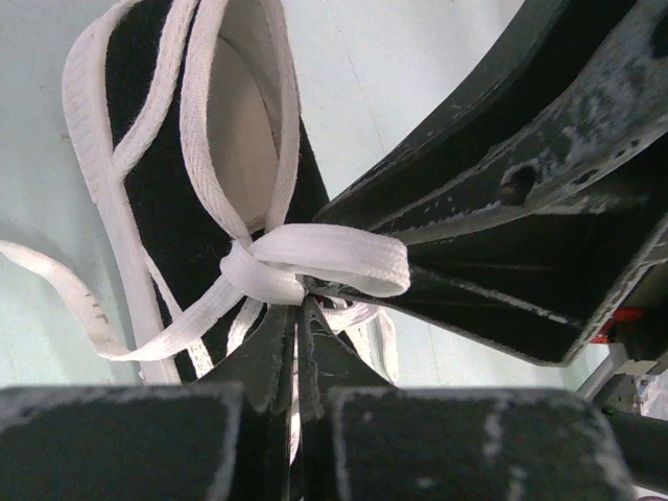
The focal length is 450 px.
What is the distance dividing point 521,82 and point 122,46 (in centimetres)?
11.5

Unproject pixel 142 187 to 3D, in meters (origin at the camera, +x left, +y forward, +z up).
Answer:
(0.060, 0.136, 0.020)

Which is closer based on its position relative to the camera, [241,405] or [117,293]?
[241,405]

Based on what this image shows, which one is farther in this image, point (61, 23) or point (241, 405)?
point (61, 23)

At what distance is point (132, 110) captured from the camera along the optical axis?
0.13 m

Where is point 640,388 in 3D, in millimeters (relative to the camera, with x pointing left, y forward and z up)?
(-357, 544, -162)

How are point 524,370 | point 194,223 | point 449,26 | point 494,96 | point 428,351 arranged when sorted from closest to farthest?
point 494,96 → point 194,223 → point 428,351 → point 449,26 → point 524,370

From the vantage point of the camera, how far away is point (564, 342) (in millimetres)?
122

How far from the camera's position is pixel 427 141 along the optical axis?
122mm

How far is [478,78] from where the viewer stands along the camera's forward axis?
4.65 inches

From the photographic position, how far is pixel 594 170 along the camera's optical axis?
0.239 feet

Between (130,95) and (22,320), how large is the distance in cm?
9.1

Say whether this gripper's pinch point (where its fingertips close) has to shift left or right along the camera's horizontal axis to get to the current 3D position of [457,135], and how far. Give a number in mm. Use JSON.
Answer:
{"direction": "right", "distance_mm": 44}

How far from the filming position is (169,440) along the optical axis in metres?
0.03

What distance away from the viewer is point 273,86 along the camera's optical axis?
14.9 cm

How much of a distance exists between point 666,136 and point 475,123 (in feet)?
0.15

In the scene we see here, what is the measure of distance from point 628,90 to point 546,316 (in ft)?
0.20

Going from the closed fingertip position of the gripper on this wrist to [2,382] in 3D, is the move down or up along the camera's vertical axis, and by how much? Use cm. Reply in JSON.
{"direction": "down", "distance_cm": 2.8}

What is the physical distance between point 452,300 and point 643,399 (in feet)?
1.80

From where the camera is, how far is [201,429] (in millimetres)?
32

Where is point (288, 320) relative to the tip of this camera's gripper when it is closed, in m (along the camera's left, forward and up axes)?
(-0.001, -0.033, 0.000)

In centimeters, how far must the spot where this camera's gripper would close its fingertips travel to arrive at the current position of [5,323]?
10.4

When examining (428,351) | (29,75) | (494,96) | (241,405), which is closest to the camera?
(241,405)

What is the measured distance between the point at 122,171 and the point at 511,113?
0.368 feet

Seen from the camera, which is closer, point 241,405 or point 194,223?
point 241,405

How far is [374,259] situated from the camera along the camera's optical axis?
0.10 metres

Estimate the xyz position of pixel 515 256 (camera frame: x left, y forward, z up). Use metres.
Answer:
(-0.044, 0.114, -0.001)
